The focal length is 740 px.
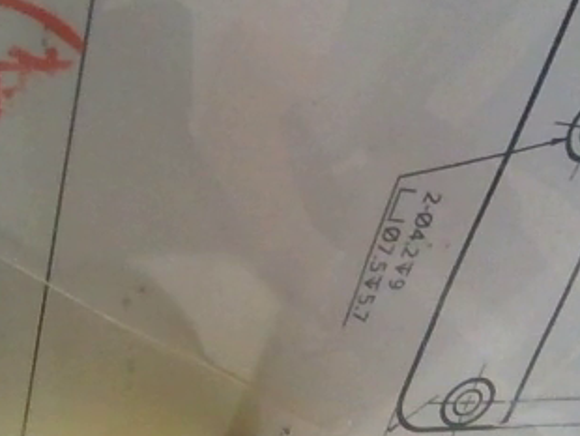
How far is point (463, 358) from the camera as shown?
4.25 inches

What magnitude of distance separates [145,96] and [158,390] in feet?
0.11

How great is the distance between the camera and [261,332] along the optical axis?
89 millimetres

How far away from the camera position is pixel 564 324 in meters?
0.12

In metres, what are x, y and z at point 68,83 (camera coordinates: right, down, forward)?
(-0.022, -0.013, 0.070)

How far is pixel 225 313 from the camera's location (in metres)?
0.09

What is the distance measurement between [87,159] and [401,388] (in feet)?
0.18

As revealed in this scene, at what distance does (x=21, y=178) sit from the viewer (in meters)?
0.07

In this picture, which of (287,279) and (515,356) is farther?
(515,356)

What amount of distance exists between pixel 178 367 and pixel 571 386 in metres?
0.07

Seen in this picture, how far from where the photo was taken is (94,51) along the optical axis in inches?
2.79

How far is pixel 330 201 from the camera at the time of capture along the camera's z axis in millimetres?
89

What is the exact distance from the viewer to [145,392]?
0.278 feet

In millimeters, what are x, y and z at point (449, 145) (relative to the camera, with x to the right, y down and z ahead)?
(20, -9, 93)

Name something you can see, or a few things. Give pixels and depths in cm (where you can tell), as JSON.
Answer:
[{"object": "clear film", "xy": [2, 247]}, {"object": "white printed sheet", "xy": [375, 55], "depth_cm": 8.6}]
